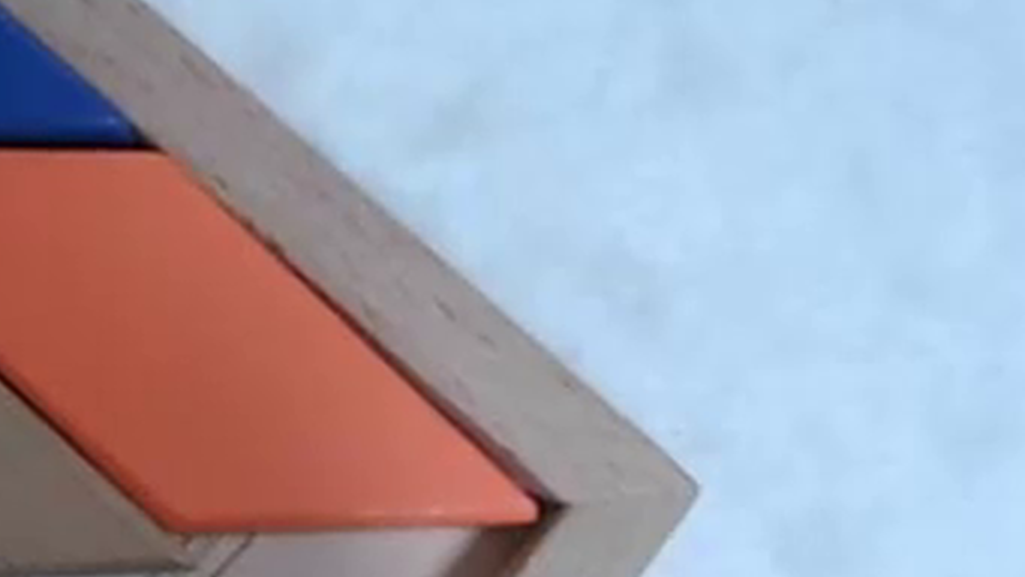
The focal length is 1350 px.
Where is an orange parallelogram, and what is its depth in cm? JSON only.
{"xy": [154, 341], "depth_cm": 11.8}
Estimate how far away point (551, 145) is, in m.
0.133
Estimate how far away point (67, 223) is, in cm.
11.8
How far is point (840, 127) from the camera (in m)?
0.138
